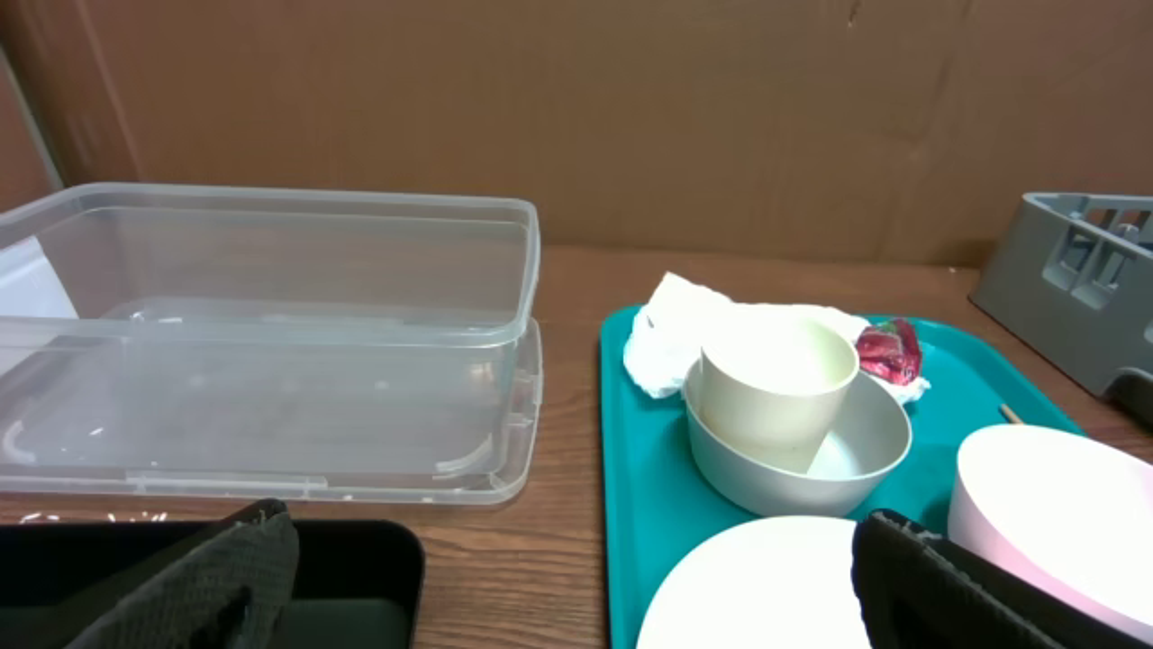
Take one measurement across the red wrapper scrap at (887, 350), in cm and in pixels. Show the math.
Real size ≈ 4.2 cm
Endpoints: (880, 325), (898, 384)
Size in pixels = √((898 − 880)² + (384 − 325)²) = 62 px
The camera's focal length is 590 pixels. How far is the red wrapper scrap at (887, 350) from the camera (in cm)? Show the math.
Depth = focal length × real size / size in pixels = 590 × 4.2 / 62 = 40.0 cm
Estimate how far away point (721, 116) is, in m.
0.550
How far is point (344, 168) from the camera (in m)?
0.591
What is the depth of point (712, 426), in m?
0.304
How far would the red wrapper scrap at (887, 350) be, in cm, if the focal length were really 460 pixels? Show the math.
Depth = focal length × real size / size in pixels = 460 × 4.2 / 62 = 31.2 cm
